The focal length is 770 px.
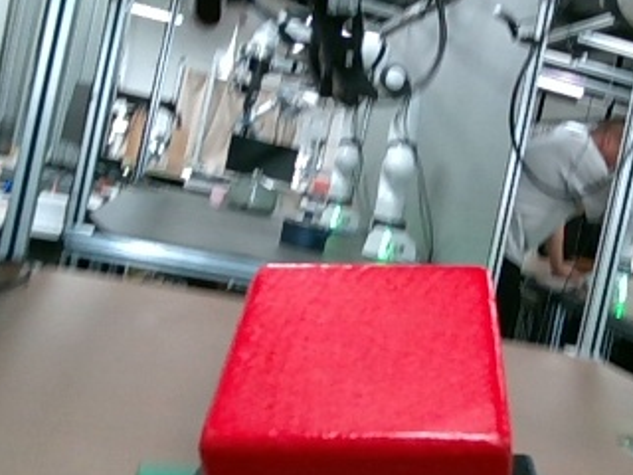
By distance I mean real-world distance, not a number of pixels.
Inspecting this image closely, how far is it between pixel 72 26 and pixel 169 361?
68.8 centimetres

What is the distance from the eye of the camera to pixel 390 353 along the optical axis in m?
0.136

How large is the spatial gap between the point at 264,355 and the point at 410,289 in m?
0.032

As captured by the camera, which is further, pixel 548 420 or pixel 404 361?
pixel 548 420

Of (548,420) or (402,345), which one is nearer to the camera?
(402,345)

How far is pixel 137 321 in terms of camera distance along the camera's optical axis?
122.8 centimetres

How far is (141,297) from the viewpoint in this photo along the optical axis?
55.19 inches

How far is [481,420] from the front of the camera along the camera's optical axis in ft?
0.400

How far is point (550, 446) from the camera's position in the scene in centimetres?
95.9

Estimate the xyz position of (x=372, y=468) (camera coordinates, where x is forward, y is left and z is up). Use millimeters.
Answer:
(121, -9, -36)

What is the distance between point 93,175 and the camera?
2033 millimetres

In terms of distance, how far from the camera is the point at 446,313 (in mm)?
143

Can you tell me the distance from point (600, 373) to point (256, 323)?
4.891 feet

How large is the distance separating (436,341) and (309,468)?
0.032m

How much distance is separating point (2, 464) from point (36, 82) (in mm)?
889

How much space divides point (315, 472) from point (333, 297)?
0.037m

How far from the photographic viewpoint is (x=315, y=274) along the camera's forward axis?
0.511 feet

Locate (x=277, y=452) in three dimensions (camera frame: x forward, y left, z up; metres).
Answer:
(0.122, 0.006, -0.033)

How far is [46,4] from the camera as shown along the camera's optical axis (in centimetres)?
139.4

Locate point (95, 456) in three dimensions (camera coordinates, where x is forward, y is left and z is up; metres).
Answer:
(0.709, 0.190, -0.191)
